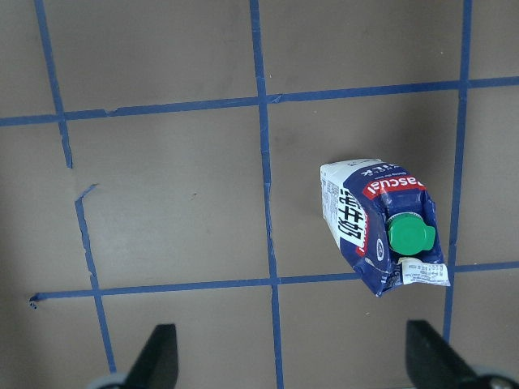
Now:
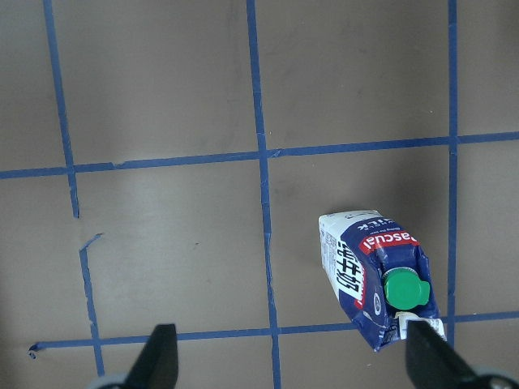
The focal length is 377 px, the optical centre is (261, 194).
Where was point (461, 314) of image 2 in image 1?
[462, 264]
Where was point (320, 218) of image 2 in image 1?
[322, 167]
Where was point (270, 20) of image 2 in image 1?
out of view
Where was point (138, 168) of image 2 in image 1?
[131, 115]
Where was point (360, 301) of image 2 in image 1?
[362, 249]
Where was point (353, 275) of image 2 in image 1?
[356, 222]
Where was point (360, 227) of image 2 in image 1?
[364, 173]
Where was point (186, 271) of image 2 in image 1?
[185, 221]
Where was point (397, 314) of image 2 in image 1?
[401, 259]
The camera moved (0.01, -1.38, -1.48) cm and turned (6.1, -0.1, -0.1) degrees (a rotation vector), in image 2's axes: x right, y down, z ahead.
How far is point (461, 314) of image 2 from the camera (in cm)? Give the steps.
In image 1: (462, 264)
Lens distortion: small
With the camera's turn undone = (462, 264) rotated by (-6.1, 0.1, 0.1) degrees = (468, 307)
Shift in x = 468 - 461 = 7 px, too small to triangulate
Depth by eye ≈ 50.4 cm
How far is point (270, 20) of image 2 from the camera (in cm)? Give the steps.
In image 1: out of view, so can't triangulate
Depth by eye ≈ 44.8 cm
